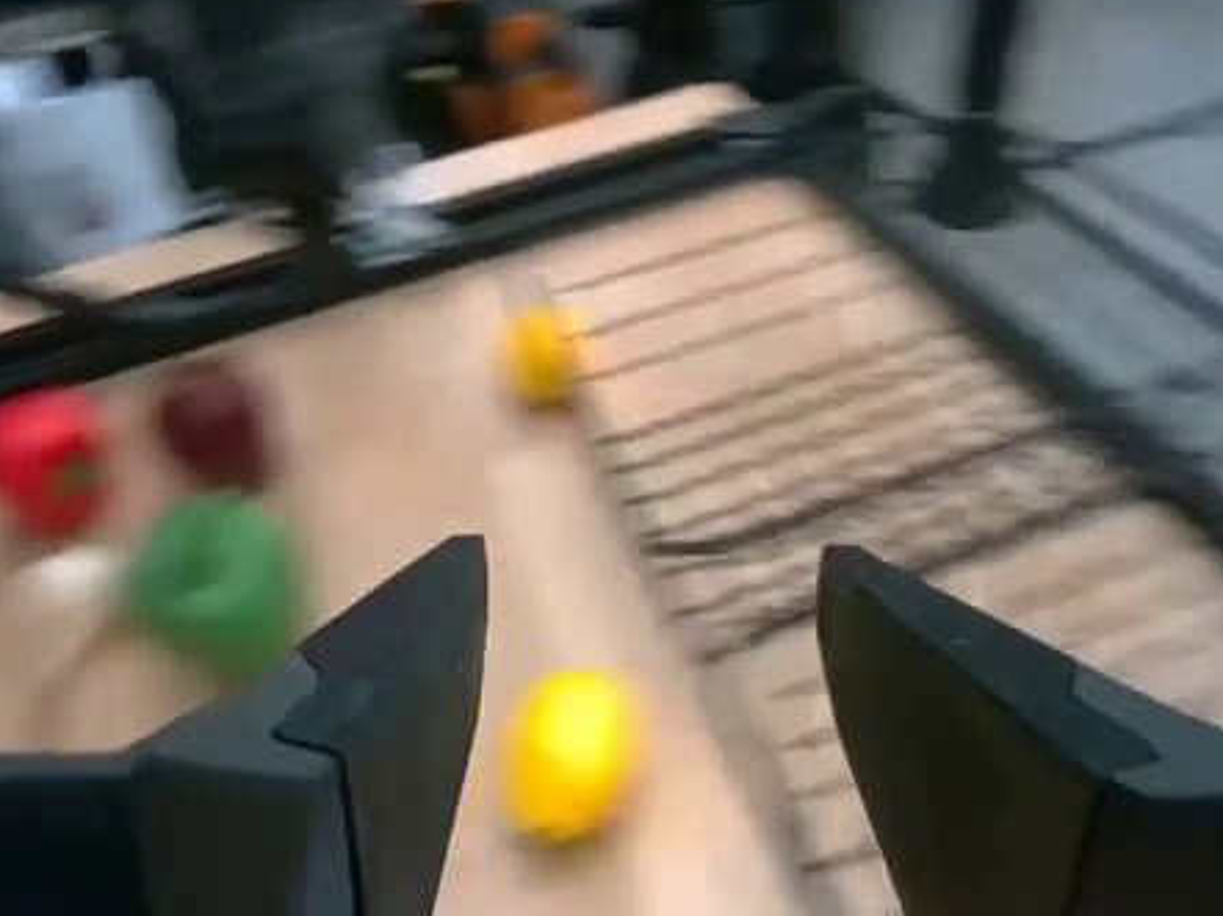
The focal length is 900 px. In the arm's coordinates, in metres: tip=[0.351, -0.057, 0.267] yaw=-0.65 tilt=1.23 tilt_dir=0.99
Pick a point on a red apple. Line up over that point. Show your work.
Red apple: at (206, 416)
Going straight down, the gripper lands: below the image
Gap right in the image ~ -0.252 m
Gap up in the image ~ 0.298 m
Image right, in the arm's axes = (cos(yaw), sin(yaw)) = (cos(-0.65), sin(-0.65)) = (0.796, -0.605)
Image up, in the arm's axes = (-sin(yaw), cos(yaw)) = (0.605, 0.796)
Move = gap right * image right + gap up * image up = -0.252 * (0.796, -0.605) + 0.298 * (0.605, 0.796) = (-0.020, 0.390) m
Target = tip + move = (0.351, -0.057) + (-0.020, 0.390) = (0.331, 0.333) m
Length of the move = sqrt((-0.020)**2 + 0.390**2) = 0.391 m
Lined up to begin with (within 0.02 m)? 0.391 >= 0.02, so no
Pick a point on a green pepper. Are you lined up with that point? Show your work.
Green pepper: at (214, 596)
Going straight down, the gripper lands: below the image
Gap right in the image ~ -0.211 m
Gap up in the image ~ 0.176 m
Image right, in the arm's axes = (cos(yaw), sin(yaw)) = (cos(-0.65), sin(-0.65)) = (0.796, -0.605)
Image up, in the arm's axes = (-sin(yaw), cos(yaw)) = (0.605, 0.796)
Move = gap right * image right + gap up * image up = -0.211 * (0.796, -0.605) + 0.176 * (0.605, 0.796) = (-0.061, 0.268) m
Target = tip + move = (0.351, -0.057) + (-0.061, 0.268) = (0.290, 0.211) m
Length of the move = sqrt((-0.061)**2 + 0.268**2) = 0.275 m
Lined up (within 0.02 m)? 0.275 >= 0.02, so no
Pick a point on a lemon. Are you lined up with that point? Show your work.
Lemon: at (576, 726)
Going straight down, the gripper lands: below the image
Gap right in the image ~ -0.055 m
Gap up in the image ~ 0.114 m
Image right, in the arm's axes = (cos(yaw), sin(yaw)) = (cos(-0.65), sin(-0.65)) = (0.796, -0.605)
Image up, in the arm's axes = (-sin(yaw), cos(yaw)) = (0.605, 0.796)
Move = gap right * image right + gap up * image up = -0.055 * (0.796, -0.605) + 0.114 * (0.605, 0.796) = (0.025, 0.124) m
Target = tip + move = (0.351, -0.057) + (0.025, 0.124) = (0.376, 0.067) m
Length of the move = sqrt(0.025**2 + 0.124**2) = 0.126 m
Lined up (within 0.02 m)? 0.126 >= 0.02, so no
